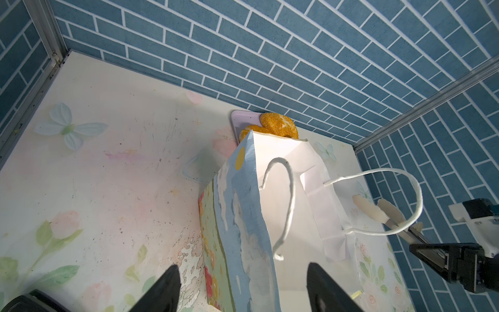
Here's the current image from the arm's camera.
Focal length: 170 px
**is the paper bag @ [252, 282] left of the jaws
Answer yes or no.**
no

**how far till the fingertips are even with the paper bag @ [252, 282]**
approx. 0.059m

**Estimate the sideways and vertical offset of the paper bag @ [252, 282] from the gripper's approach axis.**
0.011m to the right, then 0.100m down

